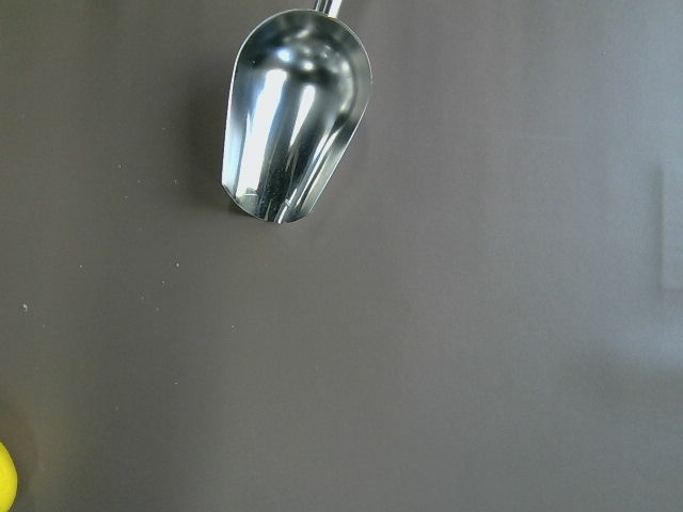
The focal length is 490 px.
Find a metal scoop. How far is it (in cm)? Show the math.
Pixel: (289, 118)
Edge pixels: (229, 98), (359, 120)
Size in the image = sqrt((359 - 229)**2 + (120 - 98)**2) = 132 px
True size ~ 9.5 cm
Depth = focal length * true size / size in the image = 490 * 9.5 / 132 = 35.3 cm
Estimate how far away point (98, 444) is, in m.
0.352
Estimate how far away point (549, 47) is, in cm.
39.9
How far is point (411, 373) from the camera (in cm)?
36.9
